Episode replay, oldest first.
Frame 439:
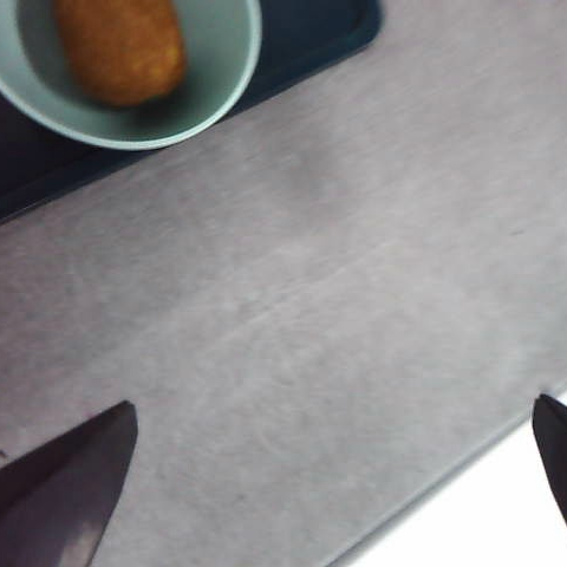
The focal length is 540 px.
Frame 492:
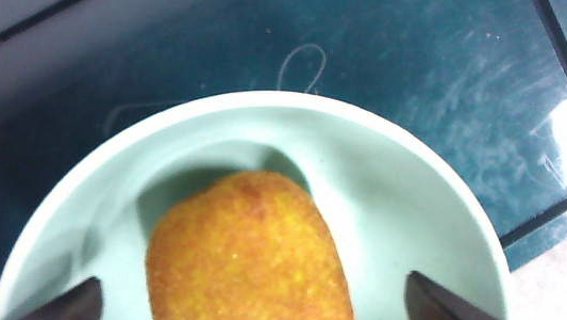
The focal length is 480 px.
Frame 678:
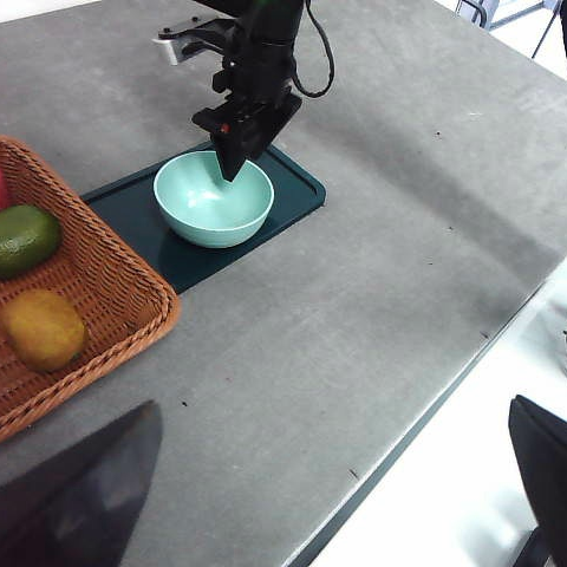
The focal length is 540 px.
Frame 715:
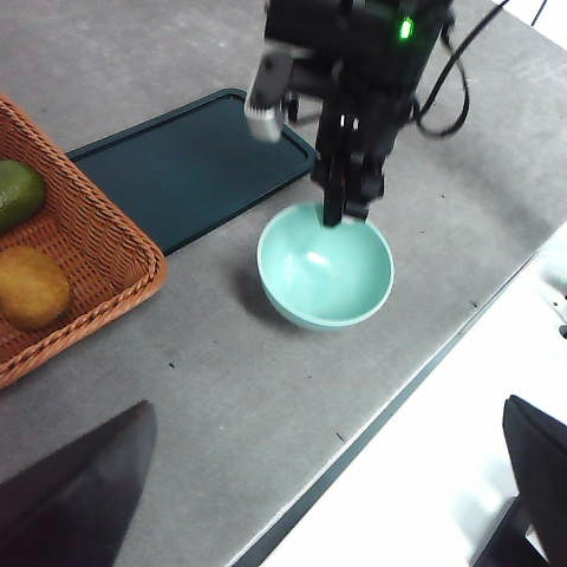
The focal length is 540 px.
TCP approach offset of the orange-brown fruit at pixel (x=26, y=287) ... 28.6 centimeters.
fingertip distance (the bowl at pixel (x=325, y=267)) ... 41.0 centimeters.
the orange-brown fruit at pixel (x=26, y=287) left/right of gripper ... Left.
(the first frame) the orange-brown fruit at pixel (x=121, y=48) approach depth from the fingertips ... 16.1 centimeters.
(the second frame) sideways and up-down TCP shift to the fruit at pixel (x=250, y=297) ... Left 0.2 centimeters and down 0.1 centimeters.
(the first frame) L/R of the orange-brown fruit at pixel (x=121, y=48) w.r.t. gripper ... Left.
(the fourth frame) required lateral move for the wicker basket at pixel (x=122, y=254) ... Left.
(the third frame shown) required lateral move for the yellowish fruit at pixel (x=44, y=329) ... Left.
